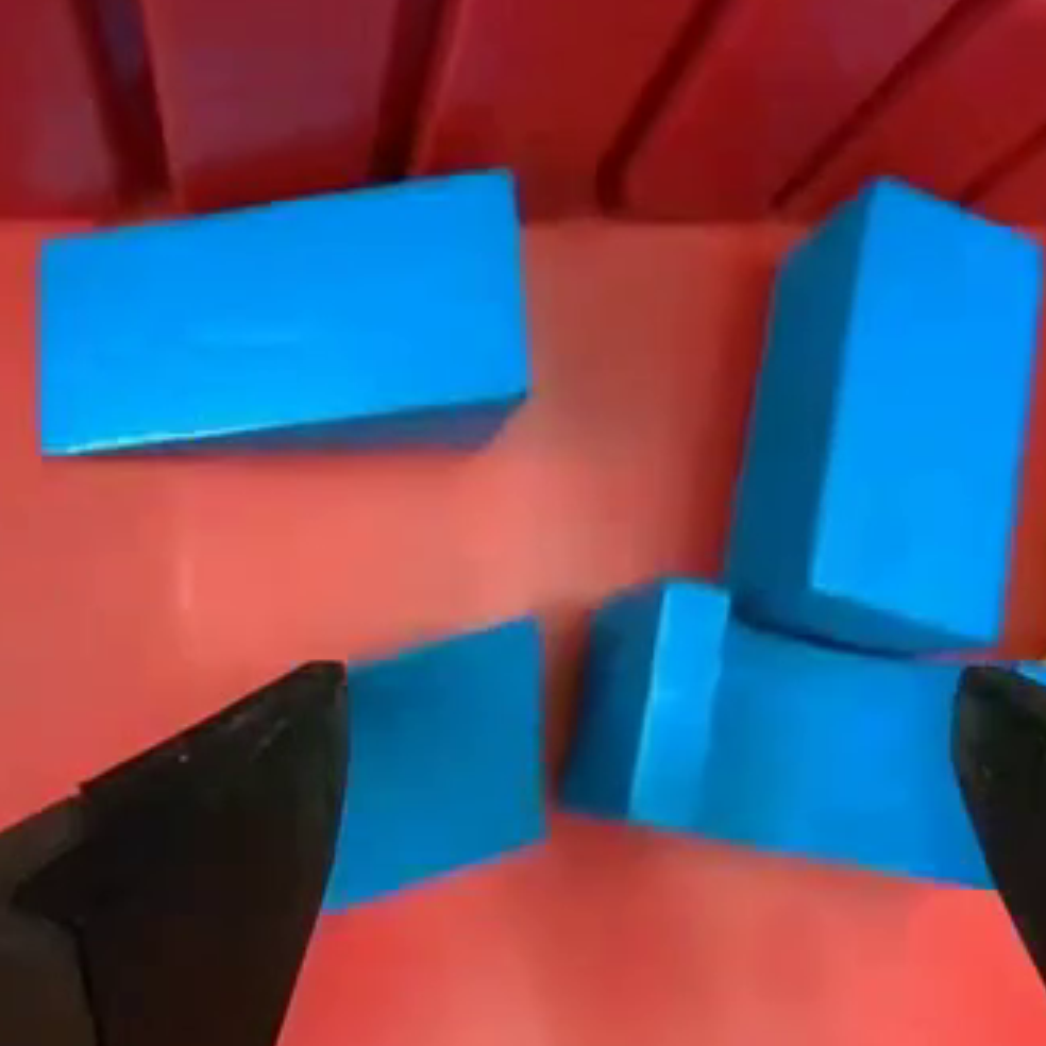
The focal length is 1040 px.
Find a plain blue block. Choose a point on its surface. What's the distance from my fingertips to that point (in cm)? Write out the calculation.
Where the fingertips would meet: at (656, 710), depth ~ 11.0 cm
Plain blue block: at (441, 811), depth ~ 13.6 cm
Forward = object depth - fingertip depth = 13.6 - 11.0 = 2.6 cm
Right of the fingertips ~ -2.6 cm
Down from the fingertips ~ 1.8 cm
Distance = sqrt(forward**2 + right**2 + down**2) = sqrt(2.6**2 + (-2.6)**2 + 1.8**2) = 4.1 cm
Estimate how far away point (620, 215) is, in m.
0.17
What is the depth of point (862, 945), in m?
0.16
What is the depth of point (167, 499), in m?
0.14
